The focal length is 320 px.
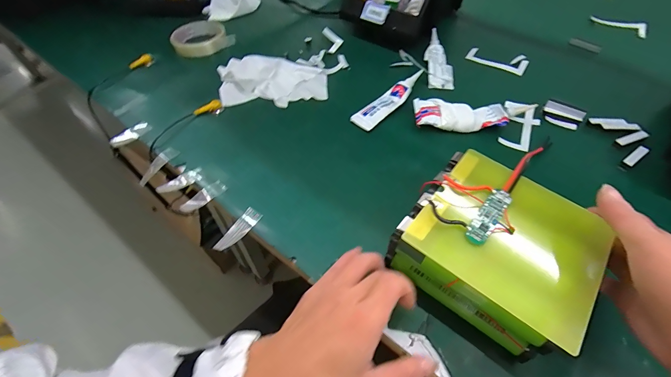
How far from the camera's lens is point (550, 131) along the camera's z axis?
454 millimetres

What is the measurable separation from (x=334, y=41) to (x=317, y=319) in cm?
50.3

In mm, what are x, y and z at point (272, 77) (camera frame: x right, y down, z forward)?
(-104, -182, 520)

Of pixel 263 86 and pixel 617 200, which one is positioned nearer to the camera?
pixel 617 200

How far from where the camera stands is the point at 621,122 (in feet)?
1.481

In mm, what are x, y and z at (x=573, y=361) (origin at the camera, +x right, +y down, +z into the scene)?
(209, 152, 278)

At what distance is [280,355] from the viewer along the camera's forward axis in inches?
9.46

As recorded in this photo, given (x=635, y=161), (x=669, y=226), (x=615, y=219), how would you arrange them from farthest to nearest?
(x=635, y=161) → (x=669, y=226) → (x=615, y=219)

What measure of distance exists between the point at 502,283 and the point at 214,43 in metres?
0.581

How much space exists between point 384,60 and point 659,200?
432mm

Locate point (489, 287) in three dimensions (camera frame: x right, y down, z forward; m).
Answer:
(0.121, 0.079, 0.250)

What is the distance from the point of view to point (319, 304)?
0.260 metres

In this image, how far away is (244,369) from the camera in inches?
9.41

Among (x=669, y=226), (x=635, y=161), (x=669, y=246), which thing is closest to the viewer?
(x=669, y=246)

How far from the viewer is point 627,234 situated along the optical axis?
23.1 centimetres

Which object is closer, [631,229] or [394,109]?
[631,229]

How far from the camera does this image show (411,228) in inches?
10.71

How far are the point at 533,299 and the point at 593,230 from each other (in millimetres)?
121

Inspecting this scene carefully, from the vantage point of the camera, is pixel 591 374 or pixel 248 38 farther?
pixel 248 38

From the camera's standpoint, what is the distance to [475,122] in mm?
446

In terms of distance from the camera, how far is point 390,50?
0.578 m

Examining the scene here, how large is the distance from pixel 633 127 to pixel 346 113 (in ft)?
1.320

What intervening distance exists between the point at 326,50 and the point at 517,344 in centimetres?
51.5
